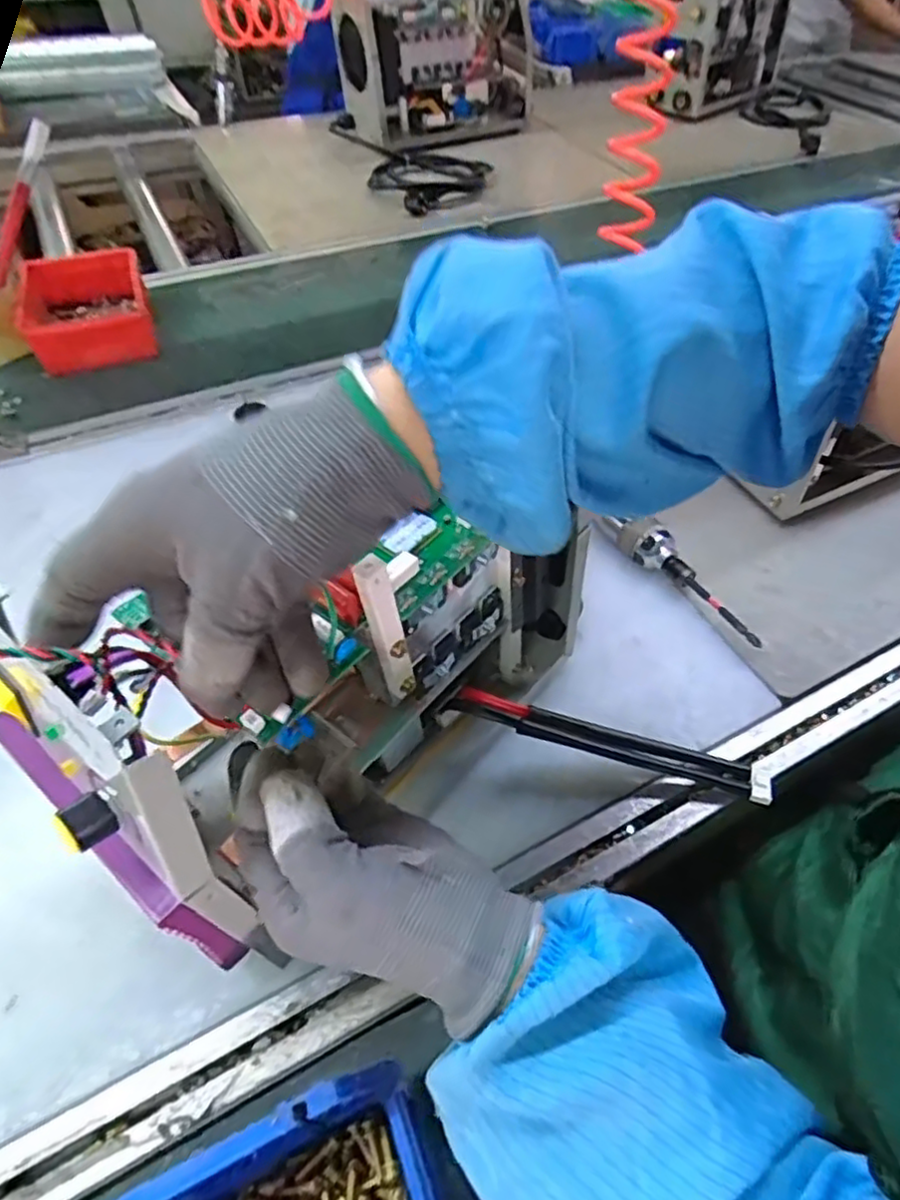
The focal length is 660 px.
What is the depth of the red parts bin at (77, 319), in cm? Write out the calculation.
Endpoints: (14, 323), (148, 301)
Actual size ≈ 17.2 cm
Apparent size = √((148 − 14)² + (323 − 301)²) = 136 px
Depth = focal length × actual size / apparent size = 660 × 17.2 / 136 = 83.5 cm
